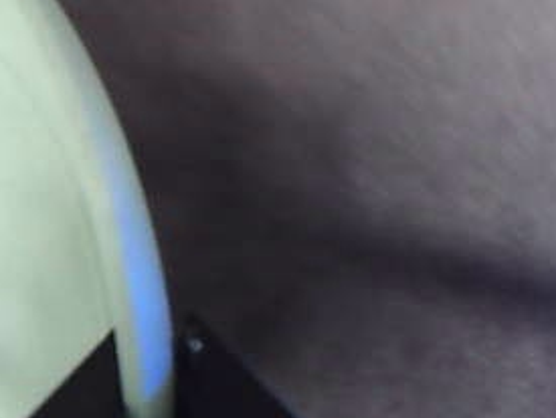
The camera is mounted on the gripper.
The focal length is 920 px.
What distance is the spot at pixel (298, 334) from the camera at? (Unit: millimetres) 200 millimetres
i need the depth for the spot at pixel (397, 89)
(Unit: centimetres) 19.1 centimetres
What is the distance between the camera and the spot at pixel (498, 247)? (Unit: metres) 0.185 metres
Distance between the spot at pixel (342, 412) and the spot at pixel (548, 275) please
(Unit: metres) 0.050 metres
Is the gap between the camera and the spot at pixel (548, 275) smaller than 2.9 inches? No
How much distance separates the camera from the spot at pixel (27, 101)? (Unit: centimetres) 15.4 centimetres
